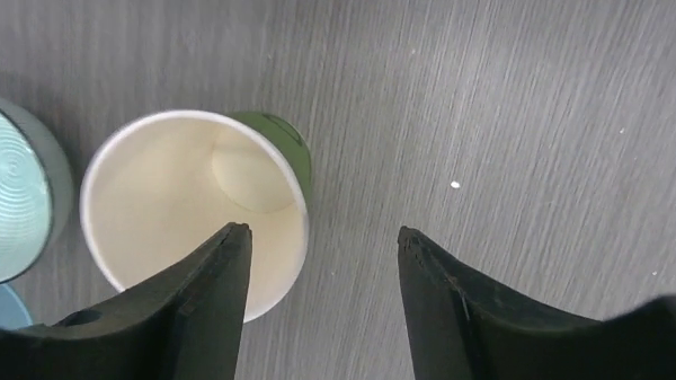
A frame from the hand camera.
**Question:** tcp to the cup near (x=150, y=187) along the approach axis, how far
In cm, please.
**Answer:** Approximately 4.1 centimetres.

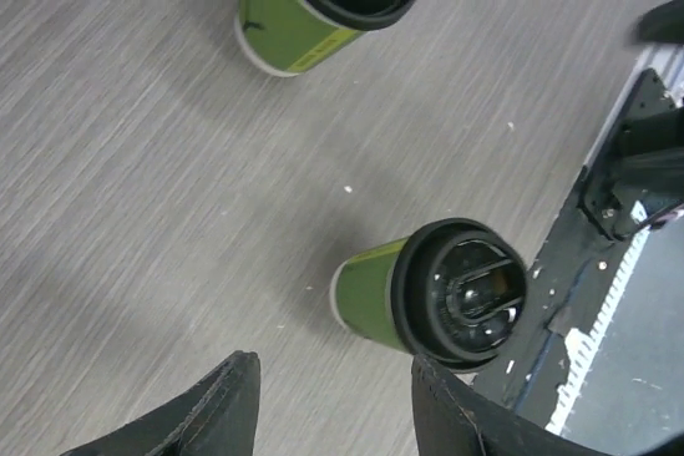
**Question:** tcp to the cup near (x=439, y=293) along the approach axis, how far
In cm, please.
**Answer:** Approximately 8.4 centimetres.

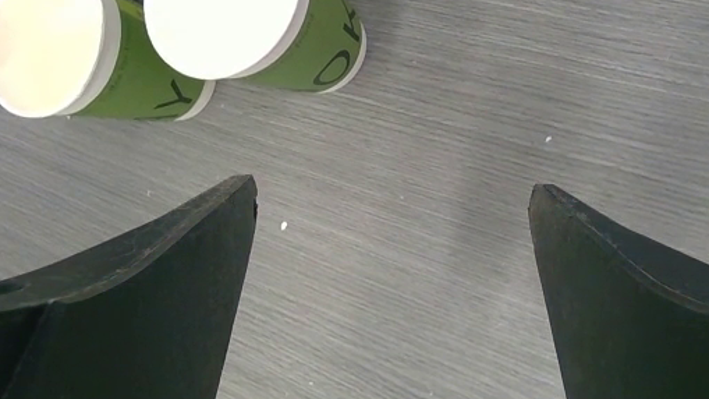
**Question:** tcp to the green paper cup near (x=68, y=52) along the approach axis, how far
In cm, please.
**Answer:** Approximately 12.9 centimetres.

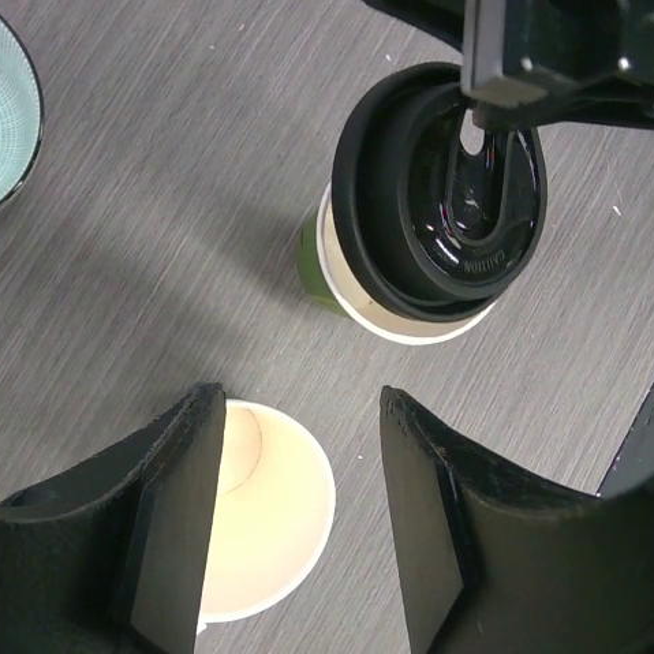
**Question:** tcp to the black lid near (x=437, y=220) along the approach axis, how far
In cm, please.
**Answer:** Approximately 5.5 centimetres.

